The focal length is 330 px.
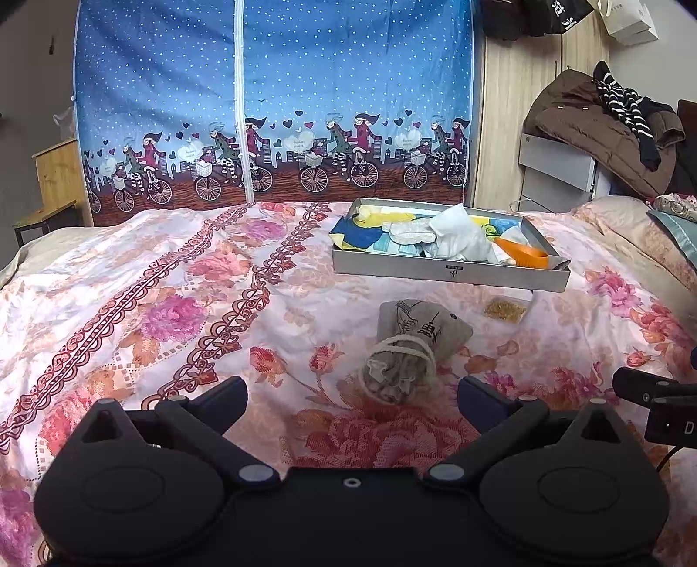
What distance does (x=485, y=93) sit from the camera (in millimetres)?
1021

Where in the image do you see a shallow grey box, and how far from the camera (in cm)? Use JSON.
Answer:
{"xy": [449, 271], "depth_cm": 44.9}

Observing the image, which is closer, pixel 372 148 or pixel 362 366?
pixel 362 366

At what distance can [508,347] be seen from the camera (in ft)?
1.089

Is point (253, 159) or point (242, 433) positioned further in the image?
point (253, 159)

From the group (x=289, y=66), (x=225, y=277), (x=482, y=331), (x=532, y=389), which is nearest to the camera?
(x=532, y=389)

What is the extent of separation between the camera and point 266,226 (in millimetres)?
622

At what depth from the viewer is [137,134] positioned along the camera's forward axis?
0.909 metres

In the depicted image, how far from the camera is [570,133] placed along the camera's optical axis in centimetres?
77.3

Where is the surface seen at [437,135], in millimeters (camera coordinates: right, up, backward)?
(325, 632, -1099)

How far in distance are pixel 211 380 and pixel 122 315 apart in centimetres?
19.9

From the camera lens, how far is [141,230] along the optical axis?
0.607 meters

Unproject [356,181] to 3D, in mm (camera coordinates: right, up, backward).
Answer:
(15, 446, -1155)

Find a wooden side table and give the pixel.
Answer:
[52, 183]

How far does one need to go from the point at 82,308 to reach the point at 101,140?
103.0 cm

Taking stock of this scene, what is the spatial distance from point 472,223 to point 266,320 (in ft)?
1.056

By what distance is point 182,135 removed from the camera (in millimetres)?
945

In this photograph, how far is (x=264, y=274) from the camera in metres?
0.466

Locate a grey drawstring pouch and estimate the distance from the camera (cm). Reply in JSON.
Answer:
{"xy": [410, 345], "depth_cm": 28.9}

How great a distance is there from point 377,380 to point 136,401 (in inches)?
8.92
